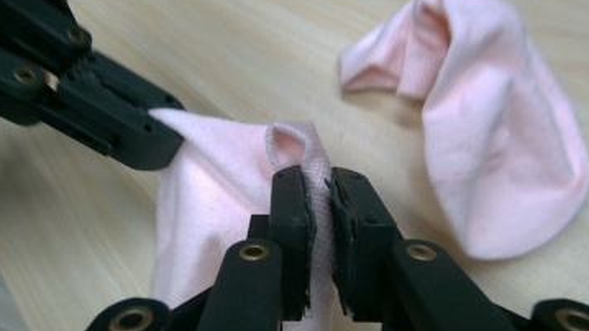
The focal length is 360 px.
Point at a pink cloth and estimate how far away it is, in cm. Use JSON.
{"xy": [450, 53], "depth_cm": 12.4}
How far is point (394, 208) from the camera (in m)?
0.148
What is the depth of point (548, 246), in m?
0.130
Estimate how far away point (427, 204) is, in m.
0.146
